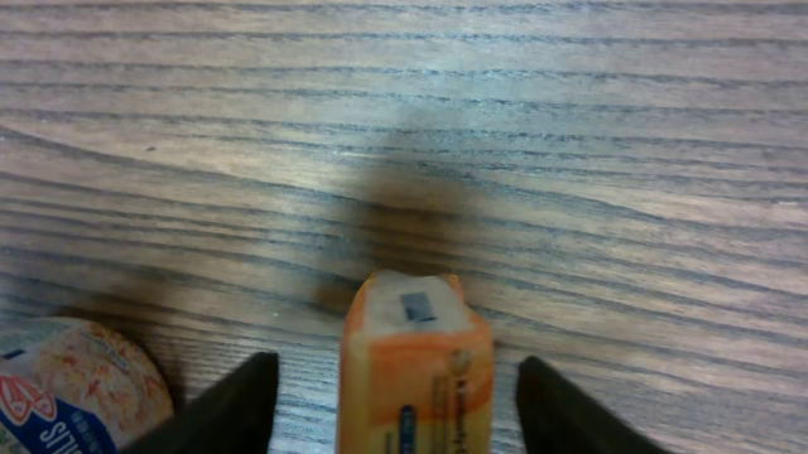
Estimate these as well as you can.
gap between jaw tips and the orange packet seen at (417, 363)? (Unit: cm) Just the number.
3.1
